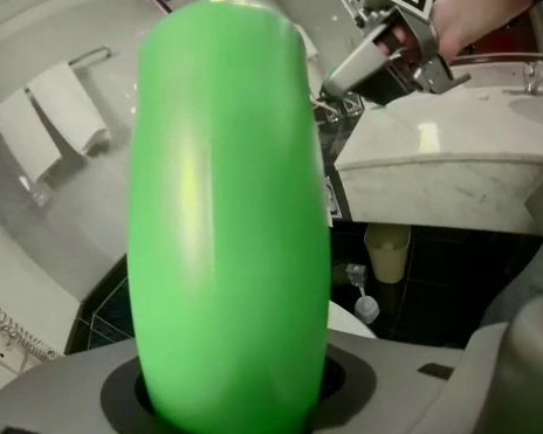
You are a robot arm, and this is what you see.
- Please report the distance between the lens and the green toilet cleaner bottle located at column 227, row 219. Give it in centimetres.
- 4.5 cm
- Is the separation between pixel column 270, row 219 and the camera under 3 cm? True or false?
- false
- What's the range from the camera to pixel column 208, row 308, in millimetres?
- 40 mm
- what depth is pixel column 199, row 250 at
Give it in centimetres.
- 4.2 cm
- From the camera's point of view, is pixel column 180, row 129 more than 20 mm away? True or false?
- true
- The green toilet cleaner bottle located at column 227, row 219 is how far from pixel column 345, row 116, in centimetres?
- 102.4 cm
